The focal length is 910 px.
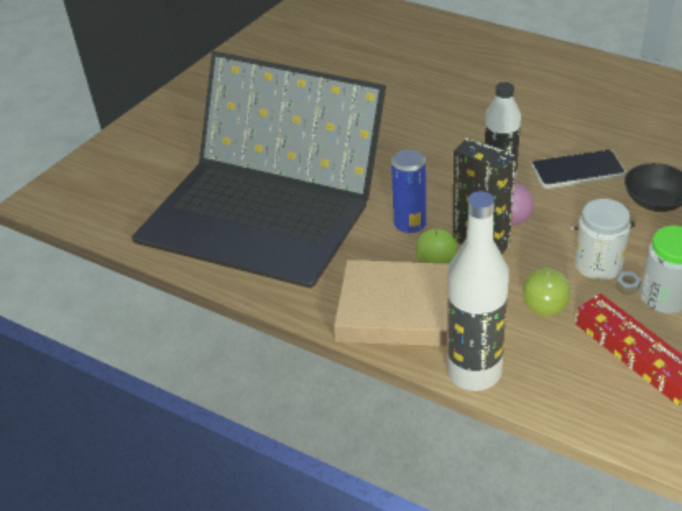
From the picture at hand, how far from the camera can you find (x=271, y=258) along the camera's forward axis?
1422mm

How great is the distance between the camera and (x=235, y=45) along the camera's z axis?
6.337 ft

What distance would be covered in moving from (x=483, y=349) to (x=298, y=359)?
99.4 cm

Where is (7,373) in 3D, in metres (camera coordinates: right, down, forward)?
(-0.407, 0.144, 1.199)

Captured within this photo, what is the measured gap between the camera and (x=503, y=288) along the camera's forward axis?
1105 mm

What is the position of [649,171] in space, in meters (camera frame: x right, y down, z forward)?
(0.525, -0.143, 1.496)

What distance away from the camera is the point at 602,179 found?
1.524 metres

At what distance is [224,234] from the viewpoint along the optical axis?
147.2cm

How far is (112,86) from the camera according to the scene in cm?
234.9

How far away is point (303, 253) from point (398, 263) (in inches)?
6.16

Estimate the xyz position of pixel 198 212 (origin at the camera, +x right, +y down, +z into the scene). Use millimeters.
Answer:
(-227, -70, 1514)

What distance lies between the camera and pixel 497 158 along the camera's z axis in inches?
51.03

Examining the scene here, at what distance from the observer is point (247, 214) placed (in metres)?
1.502

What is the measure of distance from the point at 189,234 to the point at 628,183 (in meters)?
0.720

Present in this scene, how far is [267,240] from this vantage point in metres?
1.453

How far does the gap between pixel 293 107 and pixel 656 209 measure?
621 millimetres
